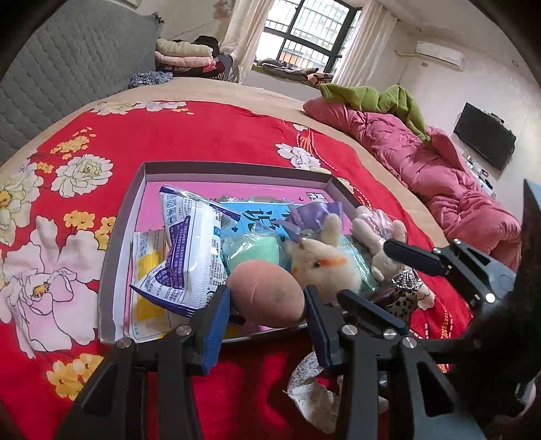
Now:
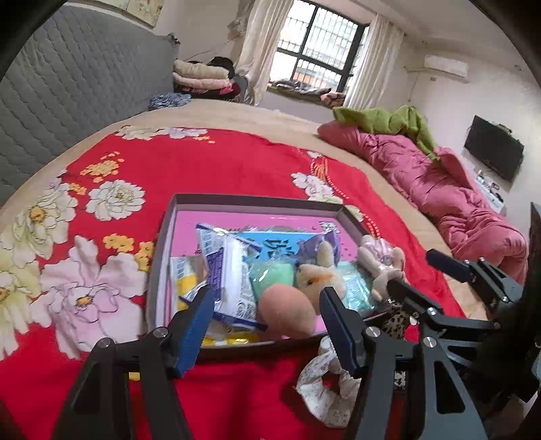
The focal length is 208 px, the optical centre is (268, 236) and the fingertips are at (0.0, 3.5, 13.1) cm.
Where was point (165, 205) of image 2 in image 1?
[132, 176]
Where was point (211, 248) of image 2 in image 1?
[175, 218]
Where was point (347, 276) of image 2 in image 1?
[343, 251]
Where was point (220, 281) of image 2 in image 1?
[183, 260]
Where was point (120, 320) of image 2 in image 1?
[74, 310]
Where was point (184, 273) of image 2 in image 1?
[146, 251]
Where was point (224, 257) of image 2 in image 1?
[190, 229]
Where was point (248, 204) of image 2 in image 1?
[226, 172]
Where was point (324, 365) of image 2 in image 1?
[318, 364]
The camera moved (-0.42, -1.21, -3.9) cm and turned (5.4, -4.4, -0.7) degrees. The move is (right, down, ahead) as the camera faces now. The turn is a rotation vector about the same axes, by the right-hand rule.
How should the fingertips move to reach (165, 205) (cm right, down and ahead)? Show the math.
Same point in image 1: (132, 176)
Lens distortion: too large to triangulate
Depth by eye: about 28.7 cm
Right of the camera: about -15.7 cm
Down from the camera: about -4.7 cm
Offset = (right, down, depth) - fingertips = (-15.7, -4.7, 28.7) - (0.0, 3.5, 13.1) = (-15.7, -8.2, 15.6) cm
Between the fingers? no
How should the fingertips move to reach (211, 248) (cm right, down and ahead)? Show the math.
Same point in image 1: (175, 218)
Lens distortion: too large to triangulate
Depth by eye: about 18.9 cm
Right of the camera = (x - centre x) * depth / focal length = (211 - 268) * 18.9 / 208 = -5.2 cm
Down from the camera = (y - centre y) * depth / focal length = (248 - 236) * 18.9 / 208 = 1.1 cm
Offset = (right, down, depth) - fingertips = (-5.2, 1.1, 18.9) - (0.0, 3.5, 13.1) = (-5.2, -2.4, 5.8) cm
Between the fingers? no
